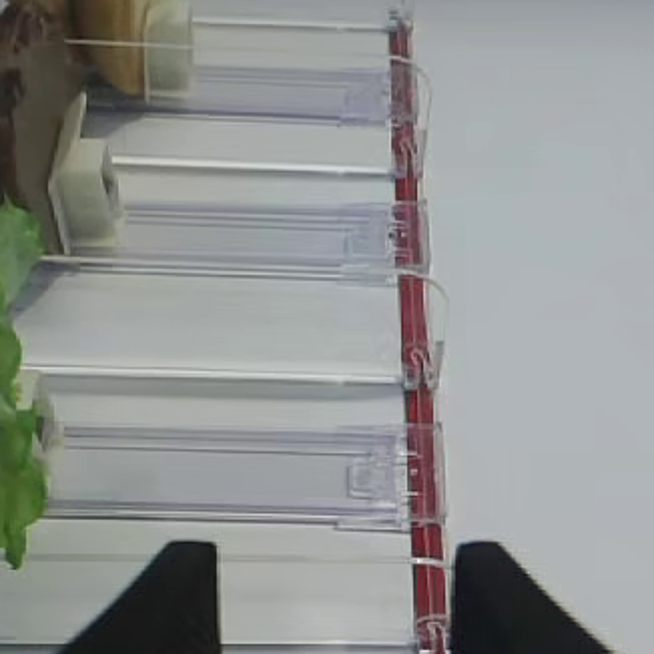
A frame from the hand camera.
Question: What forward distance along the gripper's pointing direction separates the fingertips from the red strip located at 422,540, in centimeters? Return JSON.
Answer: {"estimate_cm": 17.7}

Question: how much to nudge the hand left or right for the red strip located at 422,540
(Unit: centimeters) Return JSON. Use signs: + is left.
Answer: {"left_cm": -2.8}

